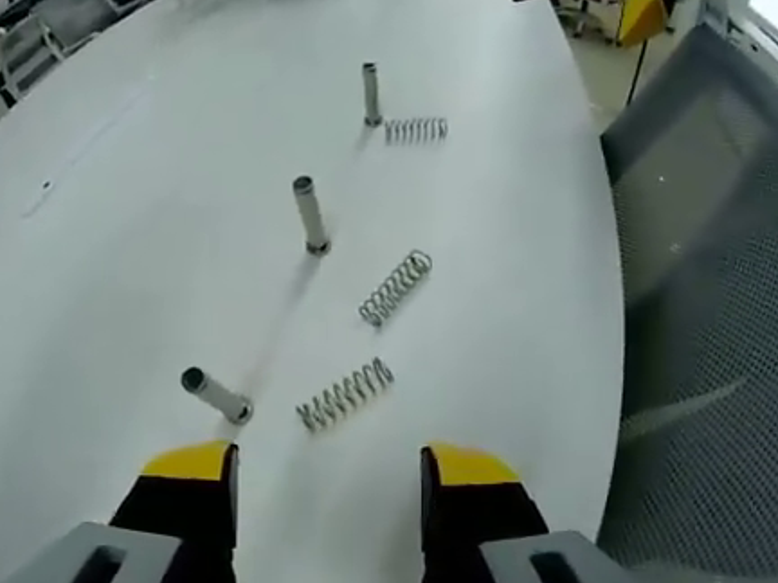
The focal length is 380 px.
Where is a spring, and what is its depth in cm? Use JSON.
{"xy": [335, 402], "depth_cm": 19.5}
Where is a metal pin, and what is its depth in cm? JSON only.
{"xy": [303, 186], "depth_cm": 20.6}
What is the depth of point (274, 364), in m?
0.211
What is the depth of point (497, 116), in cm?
31.2
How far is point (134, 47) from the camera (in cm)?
61.5
